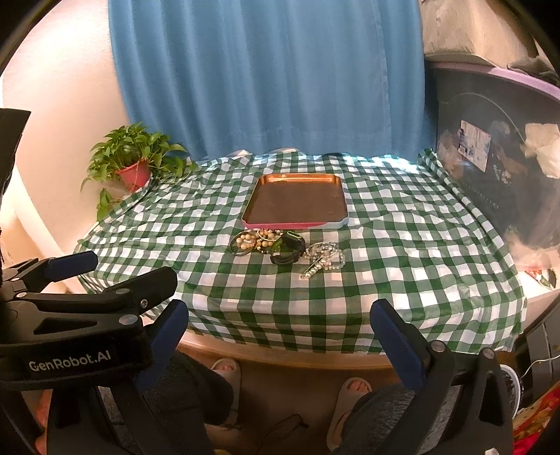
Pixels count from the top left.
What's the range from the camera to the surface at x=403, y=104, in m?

Around 0.546 meters.

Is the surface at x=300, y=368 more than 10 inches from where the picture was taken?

Yes.

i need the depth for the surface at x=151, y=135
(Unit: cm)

Around 62.9 centimeters.

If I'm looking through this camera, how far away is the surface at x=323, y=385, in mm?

Around 621 millimeters.

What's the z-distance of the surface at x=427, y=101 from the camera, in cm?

Around 52.7 centimeters.

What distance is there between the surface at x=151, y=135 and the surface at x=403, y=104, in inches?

Around 35.8 inches.

